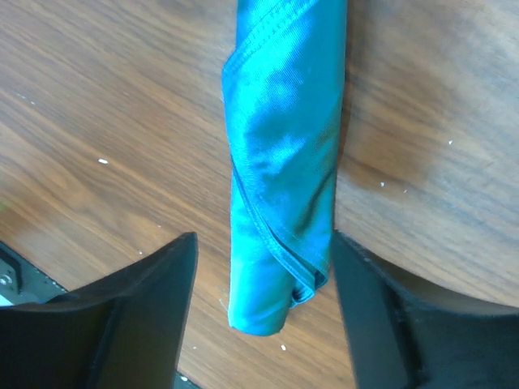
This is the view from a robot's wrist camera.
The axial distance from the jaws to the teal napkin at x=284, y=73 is 0.041 m.
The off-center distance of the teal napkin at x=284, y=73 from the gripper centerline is 0.009 m to the right.
